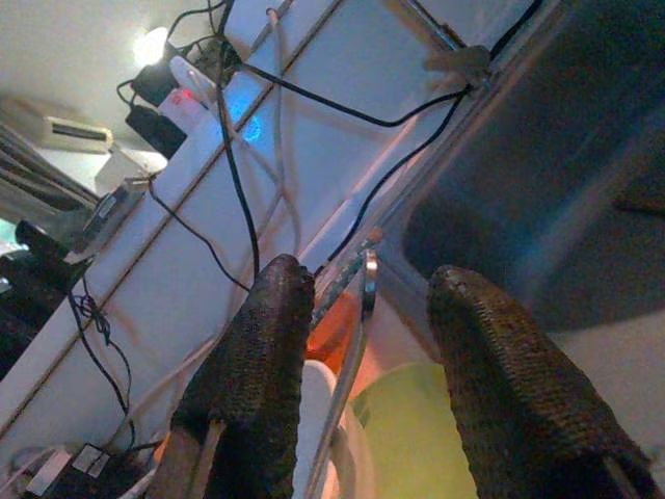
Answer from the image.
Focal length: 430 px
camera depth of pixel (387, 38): 49cm
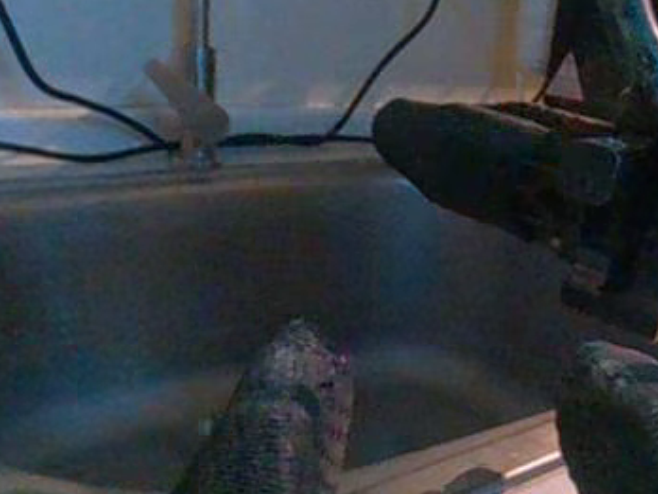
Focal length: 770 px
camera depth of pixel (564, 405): 9cm
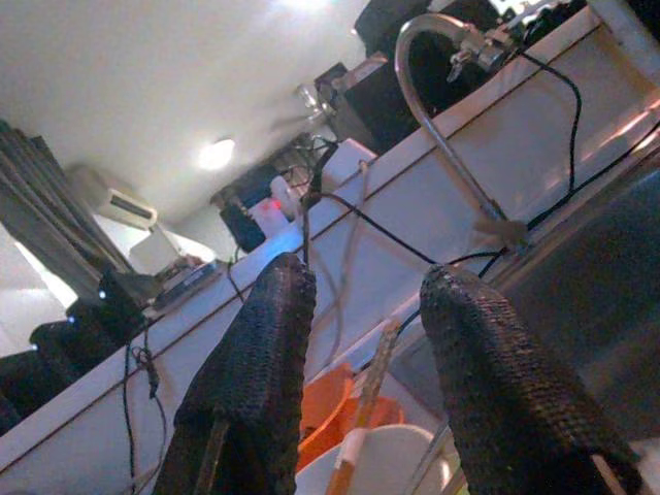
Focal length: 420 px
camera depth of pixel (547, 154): 63cm
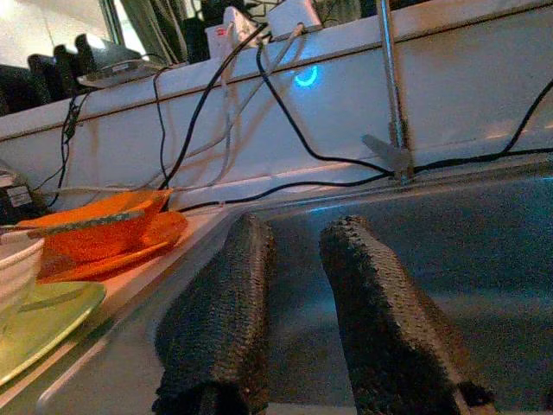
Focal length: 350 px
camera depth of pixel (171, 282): 31cm
